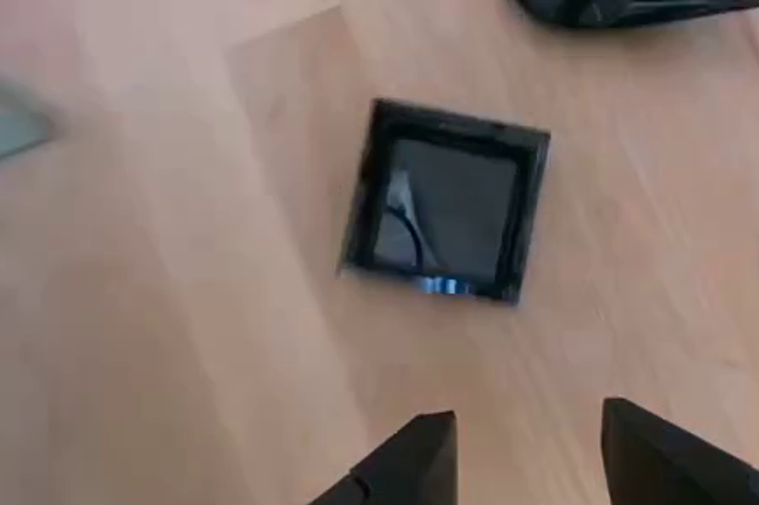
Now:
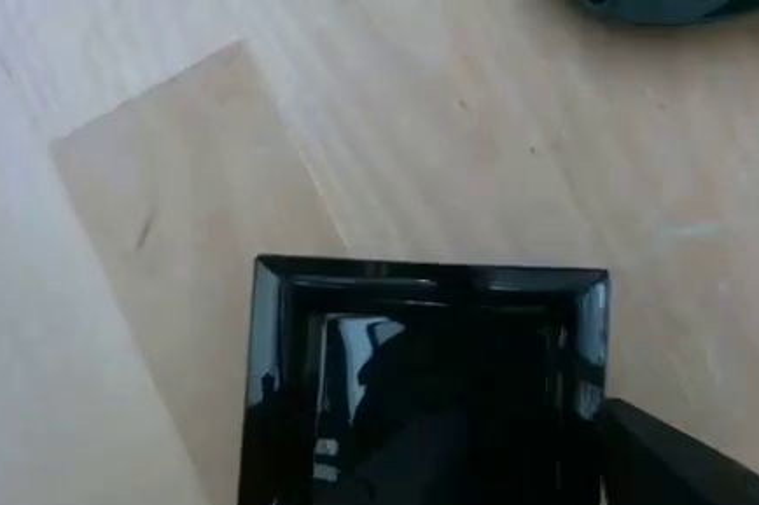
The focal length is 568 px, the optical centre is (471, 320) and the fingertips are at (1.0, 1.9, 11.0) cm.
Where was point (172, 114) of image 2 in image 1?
[301, 46]
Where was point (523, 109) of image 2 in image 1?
[496, 65]
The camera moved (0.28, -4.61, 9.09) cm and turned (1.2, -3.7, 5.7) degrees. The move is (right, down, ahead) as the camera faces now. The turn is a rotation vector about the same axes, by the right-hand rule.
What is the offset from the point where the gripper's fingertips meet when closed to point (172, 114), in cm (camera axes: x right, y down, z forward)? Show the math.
Same point in image 1: (301, 46)
Lens distortion: small
With the camera's turn undone = (301, 46) rotated by (-1.2, 3.7, -5.7) degrees = (317, 81)
Parallax in x = 317 - 172 = 145 px
Pixels from centre = 317 - 471 = -154 px
Depth = (focal length * move right - pixels from centre * move ahead) / parallax = (568 * 0.28 - (-154) * 9.09) / 145 = (159.04 - (-1399.86)) / 145 = 1558.9 / 145 = 10.8 cm
Right of the camera = (x - centre x) * depth / focal length = (172 - 471) * 10.8 / 568 = -5.7 cm
Down from the camera = (y - centre y) * depth / focal length = (114 - 320) * 10.8 / 568 = -3.9 cm
From the fingertips = (right, down, depth) - fingertips = (-5.7, -3.9, 10.8) - (1.0, 1.9, 11.0) = (-6.7, -5.8, -0.2) cm
Between the fingers? no
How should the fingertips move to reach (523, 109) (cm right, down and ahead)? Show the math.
Same point in image 1: (496, 65)
Lens distortion: small
With the camera's turn undone = (496, 65) rotated by (-1.2, 3.7, -5.7) degrees = (508, 75)
Parallax in y = 75 - 109 = -34 px
Pixels from centre = 75 - 320 = -245 px
Depth = (focal length * move down - pixels from centre * move ahead) / parallax = (568 * (-4.61) - (-245) * 9.09) / (-34) = (-2618.48 - (-2227.05)) / (-34) = -391.43 / (-34) = 11.5 cm
Right of the camera = (x - centre x) * depth / focal length = (523 - 471) * 11.5 / 568 = 1.1 cm
Down from the camera = (y - centre y) * depth / focal length = (109 - 320) * 11.5 / 568 = -4.3 cm
From the fingertips = (right, down, depth) - fingertips = (1.1, -4.3, 11.5) - (1.0, 1.9, 11.0) = (0.1, -6.2, 0.5) cm
Between the fingers? no
